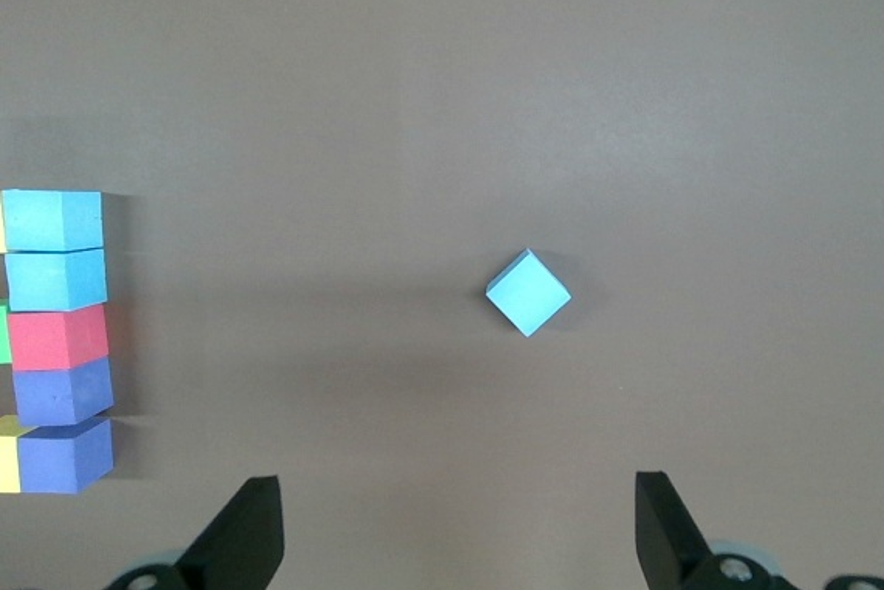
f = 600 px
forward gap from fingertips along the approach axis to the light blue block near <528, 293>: 42.8 centimetres.
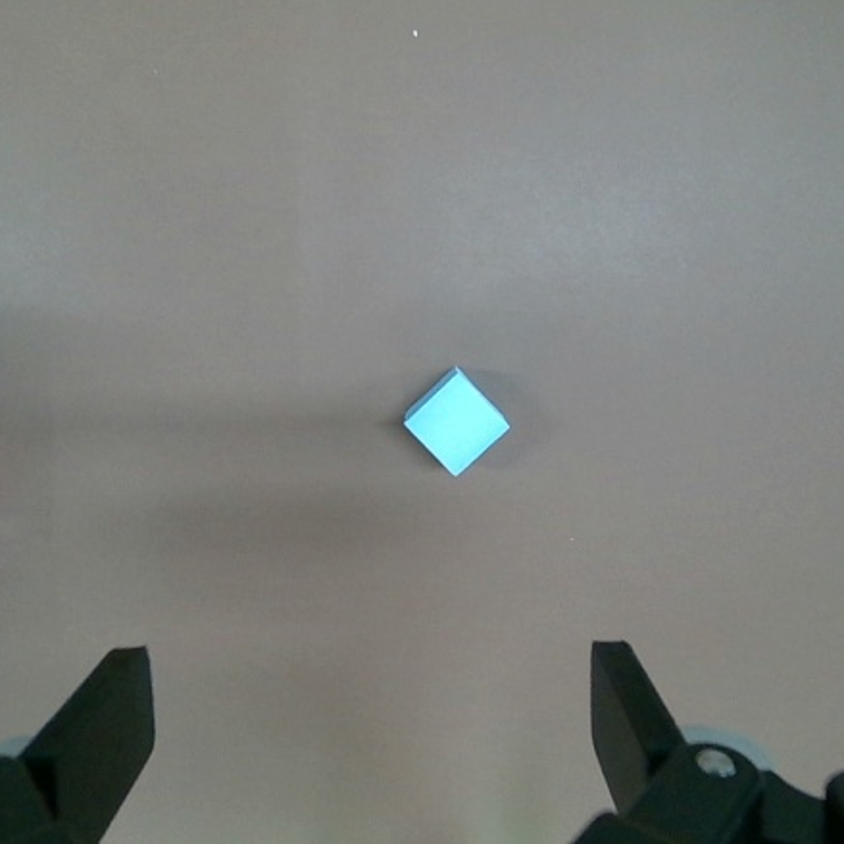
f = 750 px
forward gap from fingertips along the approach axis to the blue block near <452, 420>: 42.8 centimetres.
